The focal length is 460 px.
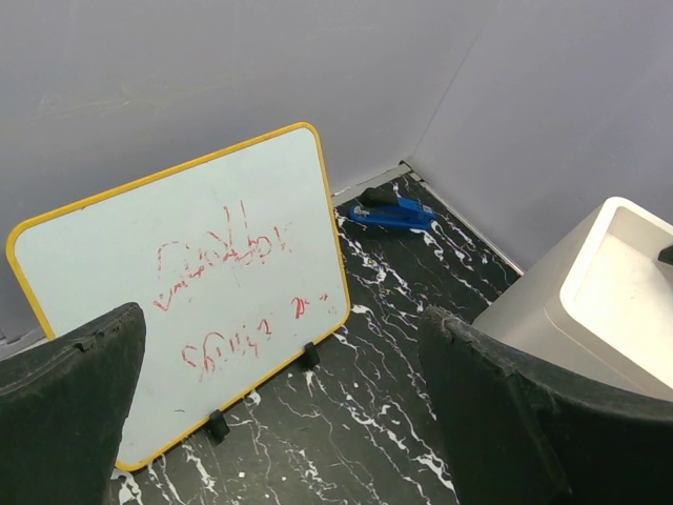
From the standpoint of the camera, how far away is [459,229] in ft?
2.877

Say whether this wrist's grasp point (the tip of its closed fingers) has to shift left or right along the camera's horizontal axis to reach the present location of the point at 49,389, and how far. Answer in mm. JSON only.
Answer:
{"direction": "left", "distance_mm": 37}

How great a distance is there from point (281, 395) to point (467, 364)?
496 millimetres

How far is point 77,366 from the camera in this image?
0.307 ft

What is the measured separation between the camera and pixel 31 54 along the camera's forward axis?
1.035ft

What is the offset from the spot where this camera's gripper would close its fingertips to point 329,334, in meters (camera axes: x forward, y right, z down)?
(0.473, 0.008, 0.092)

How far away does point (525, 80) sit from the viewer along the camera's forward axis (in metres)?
0.772

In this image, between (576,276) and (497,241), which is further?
(497,241)

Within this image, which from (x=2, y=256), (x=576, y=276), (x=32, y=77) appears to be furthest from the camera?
(x=576, y=276)

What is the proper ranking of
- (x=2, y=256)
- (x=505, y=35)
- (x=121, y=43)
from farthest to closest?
(x=505, y=35) → (x=2, y=256) → (x=121, y=43)

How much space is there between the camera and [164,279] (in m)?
0.434

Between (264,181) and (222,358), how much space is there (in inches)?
8.02

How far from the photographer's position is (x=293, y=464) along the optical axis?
1.725 feet

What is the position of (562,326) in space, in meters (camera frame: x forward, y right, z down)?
(0.465, 0.218, 0.072)

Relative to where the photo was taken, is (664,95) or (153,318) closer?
(153,318)

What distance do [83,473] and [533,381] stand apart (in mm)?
98

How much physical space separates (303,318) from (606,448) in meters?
0.524

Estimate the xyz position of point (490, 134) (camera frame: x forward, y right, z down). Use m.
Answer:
(0.848, 0.273, -0.212)

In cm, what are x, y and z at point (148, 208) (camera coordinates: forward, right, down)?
(41.0, -17.6, -4.1)

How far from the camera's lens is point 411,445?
0.588 metres

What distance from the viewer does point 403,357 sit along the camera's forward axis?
0.665 metres

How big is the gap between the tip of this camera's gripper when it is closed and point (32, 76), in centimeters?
32.0

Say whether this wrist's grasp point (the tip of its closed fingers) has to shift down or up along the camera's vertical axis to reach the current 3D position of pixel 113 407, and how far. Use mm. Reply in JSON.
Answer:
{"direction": "down", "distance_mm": 22}

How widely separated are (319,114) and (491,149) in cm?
37.5

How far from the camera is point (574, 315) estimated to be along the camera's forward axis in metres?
0.454

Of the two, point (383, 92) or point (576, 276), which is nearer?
point (576, 276)

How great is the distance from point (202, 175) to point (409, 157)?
621 mm
